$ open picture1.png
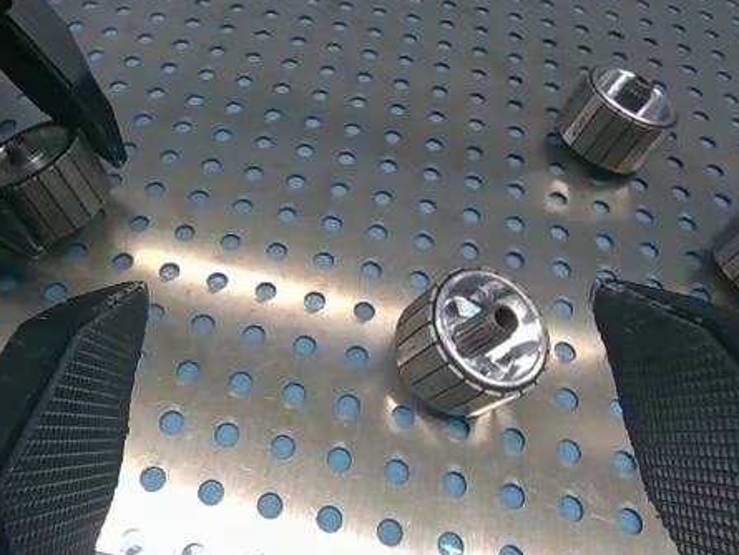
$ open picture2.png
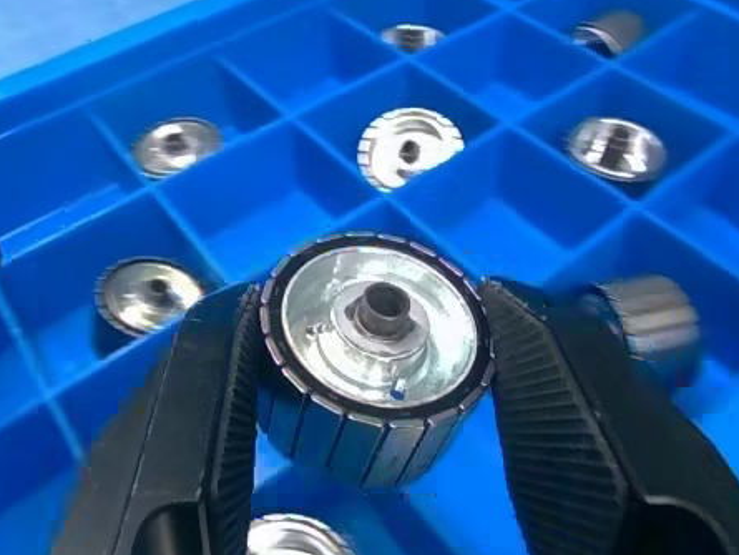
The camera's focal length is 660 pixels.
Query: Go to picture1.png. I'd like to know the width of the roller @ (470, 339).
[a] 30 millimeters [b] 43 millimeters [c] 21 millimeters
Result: [b]
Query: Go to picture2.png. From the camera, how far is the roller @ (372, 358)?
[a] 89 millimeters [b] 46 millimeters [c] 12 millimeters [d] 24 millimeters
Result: [a]
